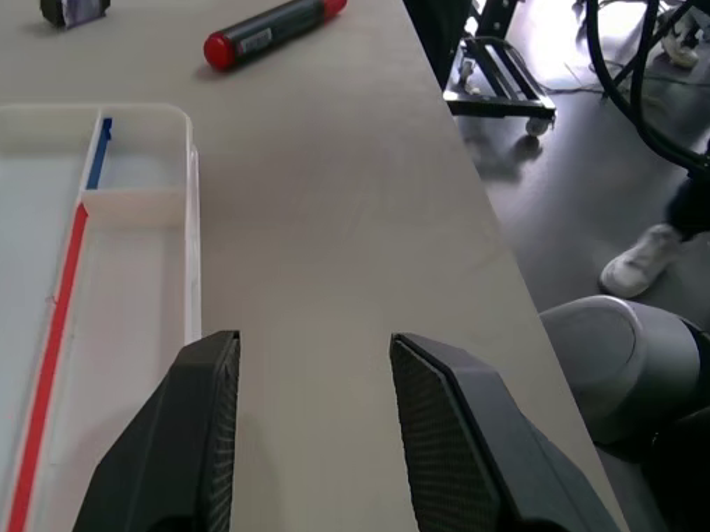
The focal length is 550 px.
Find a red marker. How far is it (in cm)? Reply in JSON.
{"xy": [276, 25], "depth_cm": 31.5}
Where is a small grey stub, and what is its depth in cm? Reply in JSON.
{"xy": [73, 2], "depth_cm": 32.0}
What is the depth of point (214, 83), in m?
0.312
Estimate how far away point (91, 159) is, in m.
0.221
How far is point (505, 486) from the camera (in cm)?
6.0
